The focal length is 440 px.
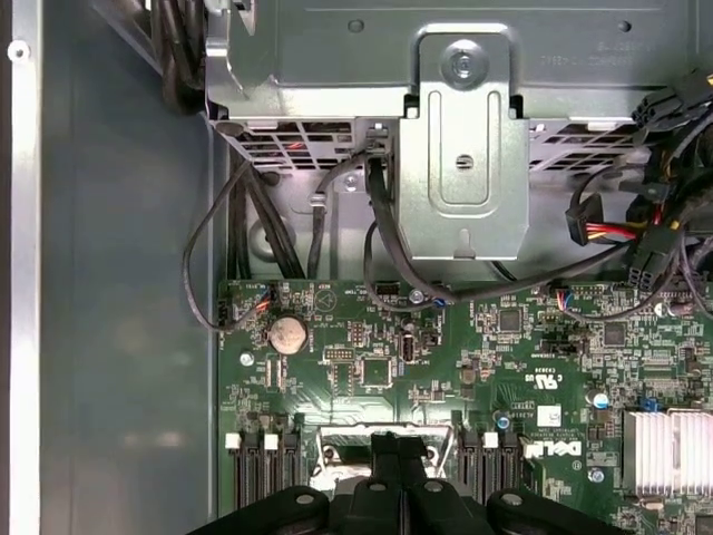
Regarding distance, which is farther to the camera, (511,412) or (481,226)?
(511,412)

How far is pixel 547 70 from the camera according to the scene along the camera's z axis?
0.16 m

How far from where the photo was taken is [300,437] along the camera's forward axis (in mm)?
246

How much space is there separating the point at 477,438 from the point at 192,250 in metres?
0.18

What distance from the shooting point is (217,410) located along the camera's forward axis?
0.816 feet

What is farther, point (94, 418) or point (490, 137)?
point (490, 137)

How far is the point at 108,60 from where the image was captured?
143 mm

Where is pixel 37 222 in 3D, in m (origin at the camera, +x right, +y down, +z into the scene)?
(-0.072, -0.012, 0.099)

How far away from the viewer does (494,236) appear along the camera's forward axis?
0.16 meters

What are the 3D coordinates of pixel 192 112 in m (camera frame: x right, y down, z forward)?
(-0.074, -0.073, 0.198)

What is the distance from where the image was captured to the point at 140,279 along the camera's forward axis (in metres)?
0.17

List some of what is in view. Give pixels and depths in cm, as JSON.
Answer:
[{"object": "board", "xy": [368, 357], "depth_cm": 24.6}]

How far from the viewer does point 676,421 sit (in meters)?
0.23

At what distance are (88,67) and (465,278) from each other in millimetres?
201

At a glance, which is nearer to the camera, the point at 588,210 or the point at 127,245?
the point at 127,245

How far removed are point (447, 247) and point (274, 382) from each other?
135mm

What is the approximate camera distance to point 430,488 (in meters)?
0.11

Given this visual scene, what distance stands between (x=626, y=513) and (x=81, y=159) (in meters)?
0.31
